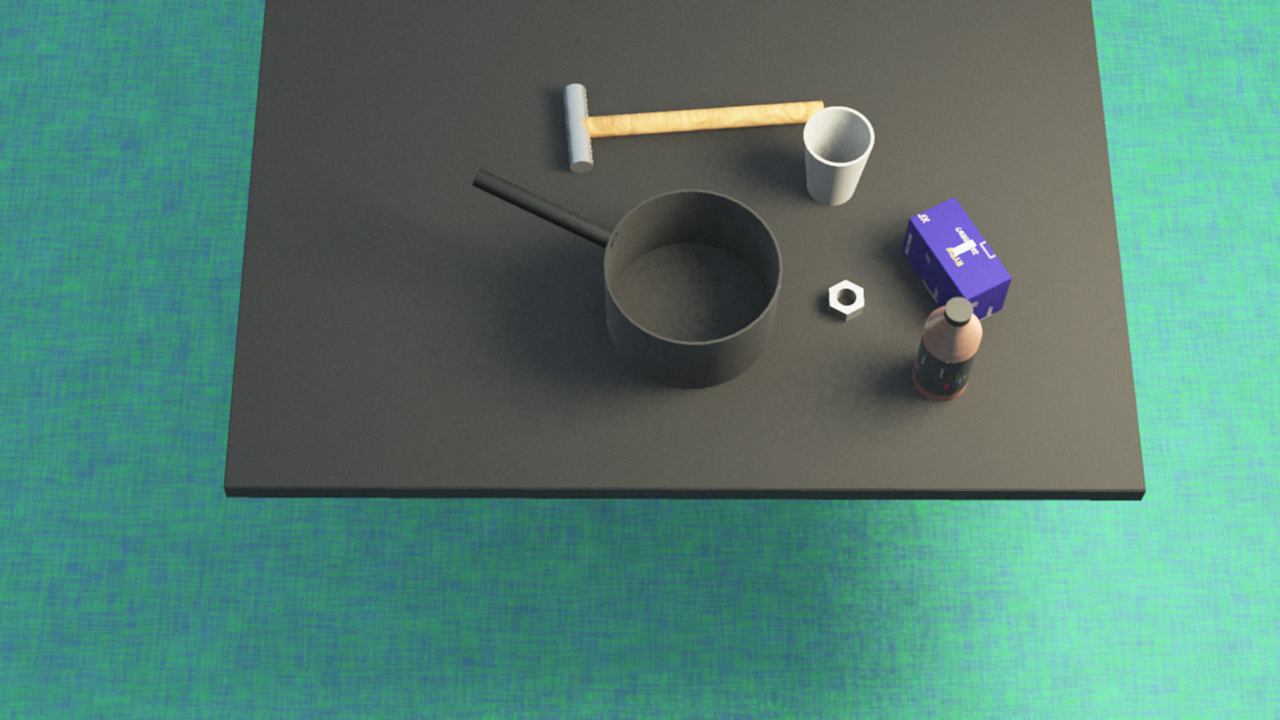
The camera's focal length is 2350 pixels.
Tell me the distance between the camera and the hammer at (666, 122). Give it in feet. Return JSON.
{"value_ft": 9.3}
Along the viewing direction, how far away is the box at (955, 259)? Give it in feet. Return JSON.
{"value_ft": 8.8}
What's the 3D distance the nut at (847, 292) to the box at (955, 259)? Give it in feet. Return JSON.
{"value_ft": 0.4}
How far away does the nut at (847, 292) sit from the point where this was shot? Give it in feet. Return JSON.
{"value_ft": 9.0}
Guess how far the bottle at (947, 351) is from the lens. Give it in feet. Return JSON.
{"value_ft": 8.5}
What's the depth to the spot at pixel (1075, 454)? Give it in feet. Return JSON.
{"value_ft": 8.7}
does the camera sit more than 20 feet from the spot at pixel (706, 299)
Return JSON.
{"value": false}
